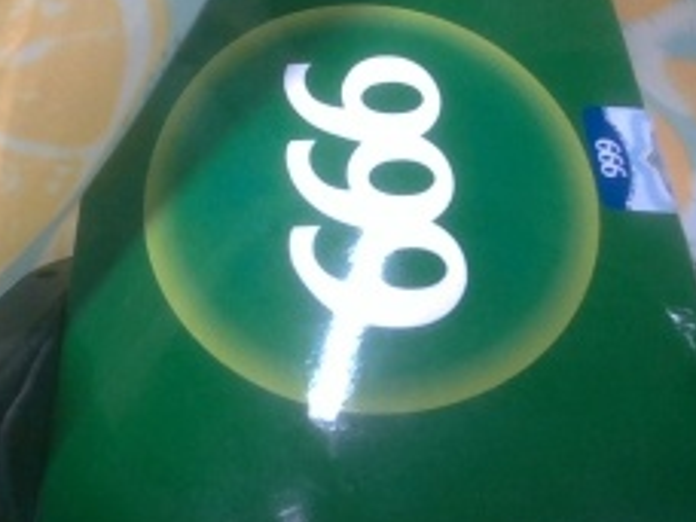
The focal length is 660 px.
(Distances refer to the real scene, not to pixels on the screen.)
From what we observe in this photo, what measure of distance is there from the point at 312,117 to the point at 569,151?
29 millimetres

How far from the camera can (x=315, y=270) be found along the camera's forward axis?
6.7 centimetres

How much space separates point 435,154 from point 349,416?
0.030 metres

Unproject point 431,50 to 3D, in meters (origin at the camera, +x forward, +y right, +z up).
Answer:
(0.078, 0.010, 0.025)

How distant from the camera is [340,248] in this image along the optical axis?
0.221ft

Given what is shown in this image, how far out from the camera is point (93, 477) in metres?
0.061

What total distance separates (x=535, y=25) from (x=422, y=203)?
3.0cm

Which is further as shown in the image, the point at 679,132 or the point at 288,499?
the point at 679,132

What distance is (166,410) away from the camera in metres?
0.062

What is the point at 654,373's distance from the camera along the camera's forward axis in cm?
6.7

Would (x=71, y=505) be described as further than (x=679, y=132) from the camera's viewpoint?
No

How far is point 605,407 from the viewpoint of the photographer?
65 mm

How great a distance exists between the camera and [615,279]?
70 millimetres

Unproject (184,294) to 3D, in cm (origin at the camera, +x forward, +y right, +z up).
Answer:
(6.5, -1.6, -0.3)

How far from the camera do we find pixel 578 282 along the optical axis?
70mm

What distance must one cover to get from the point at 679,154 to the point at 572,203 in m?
0.132

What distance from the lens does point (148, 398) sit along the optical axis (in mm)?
62

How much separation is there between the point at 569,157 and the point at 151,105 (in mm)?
47

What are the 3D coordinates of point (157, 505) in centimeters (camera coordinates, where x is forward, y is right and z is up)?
(5.9, -1.7, -2.2)
